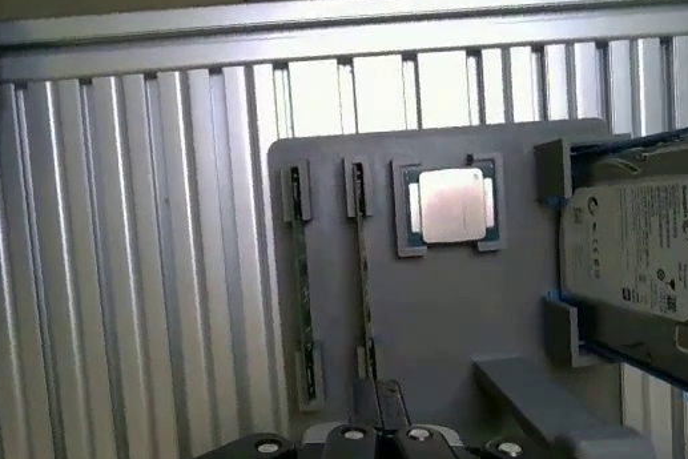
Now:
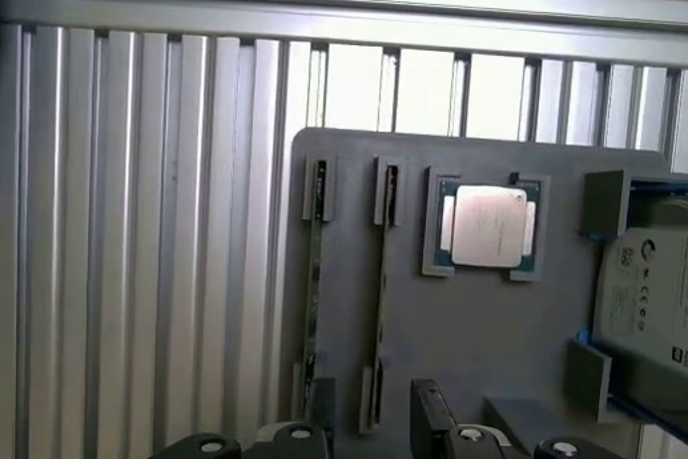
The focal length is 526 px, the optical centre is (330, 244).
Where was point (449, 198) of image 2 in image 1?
[413, 186]
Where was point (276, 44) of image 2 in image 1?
[241, 69]
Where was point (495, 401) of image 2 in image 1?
[483, 363]
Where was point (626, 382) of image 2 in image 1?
[593, 327]
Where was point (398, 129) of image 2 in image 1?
[360, 130]
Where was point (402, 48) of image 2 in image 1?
[354, 57]
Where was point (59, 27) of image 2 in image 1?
[47, 81]
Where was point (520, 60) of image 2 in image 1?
[462, 53]
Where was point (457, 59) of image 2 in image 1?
[405, 59]
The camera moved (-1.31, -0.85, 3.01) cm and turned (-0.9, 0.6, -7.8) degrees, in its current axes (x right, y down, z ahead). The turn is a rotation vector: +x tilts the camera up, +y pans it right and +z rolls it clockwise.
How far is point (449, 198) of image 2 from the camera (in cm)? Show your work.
In image 1: (413, 186)
Lens distortion: small
With the camera's turn undone = (413, 186) rotated by (0.9, -0.6, 7.8) degrees = (415, 189)
Shift in x = 415 - 449 = -34 px
Pixels from centre = 415 - 330 = 85 px
Depth = (focal length * move right - pixels from centre * move ahead) / shift = (526 * (-1.31) - 85 * 3.01) / (-34) = (-689.06 - 255.85) / (-34) = -944.91 / (-34) = 27.8 cm
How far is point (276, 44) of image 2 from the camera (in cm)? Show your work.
In image 1: (241, 69)
Lens distortion: small
With the camera's turn undone = (241, 69) rotated by (0.9, -0.6, 7.8) degrees = (260, 49)
Shift in x = 260 - 276 = -16 px
Pixels from centre = 260 - 330 = -70 px
Depth = (focal length * move right - pixels from centre * move ahead) / shift = (526 * (-1.31) - (-70) * 3.01) / (-16) = (-689.06 - (-210.7)) / (-16) = -478.36 / (-16) = 29.9 cm
